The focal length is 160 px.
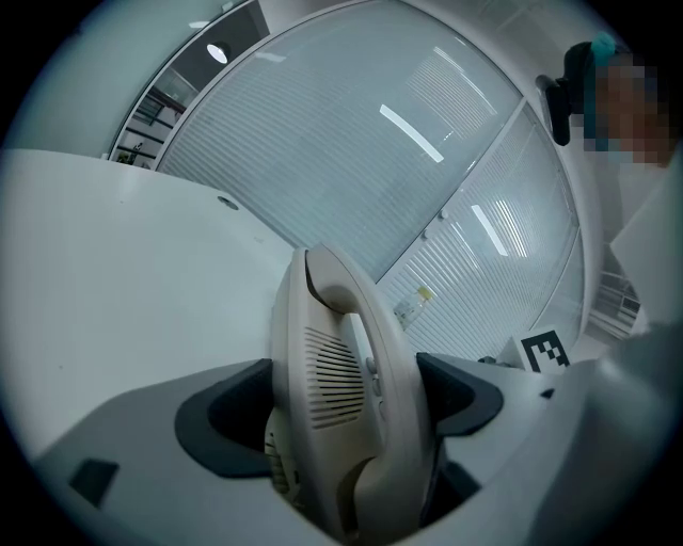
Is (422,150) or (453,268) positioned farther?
(453,268)

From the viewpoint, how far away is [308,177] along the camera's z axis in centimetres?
46.0

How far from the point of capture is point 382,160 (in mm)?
451

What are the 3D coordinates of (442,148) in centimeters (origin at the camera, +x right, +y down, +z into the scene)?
(35.9, -45.5, 43.6)

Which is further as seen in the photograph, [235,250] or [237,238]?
[237,238]

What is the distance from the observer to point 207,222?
0.22 m

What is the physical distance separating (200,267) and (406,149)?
629 millimetres

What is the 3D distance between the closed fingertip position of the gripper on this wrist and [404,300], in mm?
339

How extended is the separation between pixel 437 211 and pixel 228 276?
2.011ft

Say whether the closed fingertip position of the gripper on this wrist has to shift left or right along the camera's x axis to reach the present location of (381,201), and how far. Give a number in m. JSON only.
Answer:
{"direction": "right", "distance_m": 0.118}

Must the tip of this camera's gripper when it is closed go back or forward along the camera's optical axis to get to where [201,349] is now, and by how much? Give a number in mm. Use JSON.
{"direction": "back", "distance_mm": 22}

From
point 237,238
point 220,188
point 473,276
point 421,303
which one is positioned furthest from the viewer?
point 473,276

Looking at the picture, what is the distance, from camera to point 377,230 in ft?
1.68

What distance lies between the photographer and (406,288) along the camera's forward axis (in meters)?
0.56

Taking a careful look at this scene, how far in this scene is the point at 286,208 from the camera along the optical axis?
483 mm

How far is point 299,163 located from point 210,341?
1.763 ft

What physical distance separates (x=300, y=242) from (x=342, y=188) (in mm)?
221

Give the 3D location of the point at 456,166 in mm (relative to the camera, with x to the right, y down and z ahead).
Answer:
(418, -398, 453)

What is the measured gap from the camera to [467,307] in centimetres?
59.1

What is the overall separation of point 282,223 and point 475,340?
1.01m

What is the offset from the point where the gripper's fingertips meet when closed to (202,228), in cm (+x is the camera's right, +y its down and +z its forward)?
(-22.4, -12.4, 8.6)

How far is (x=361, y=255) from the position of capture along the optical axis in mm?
534

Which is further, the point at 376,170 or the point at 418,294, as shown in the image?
the point at 376,170

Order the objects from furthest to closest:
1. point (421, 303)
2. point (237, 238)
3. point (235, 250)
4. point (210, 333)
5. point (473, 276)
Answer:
1. point (473, 276)
2. point (421, 303)
3. point (237, 238)
4. point (235, 250)
5. point (210, 333)

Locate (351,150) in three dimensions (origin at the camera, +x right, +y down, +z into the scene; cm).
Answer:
(2.8, -39.7, 44.0)

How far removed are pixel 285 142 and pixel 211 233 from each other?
0.43 m

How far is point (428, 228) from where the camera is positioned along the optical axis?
0.50 meters
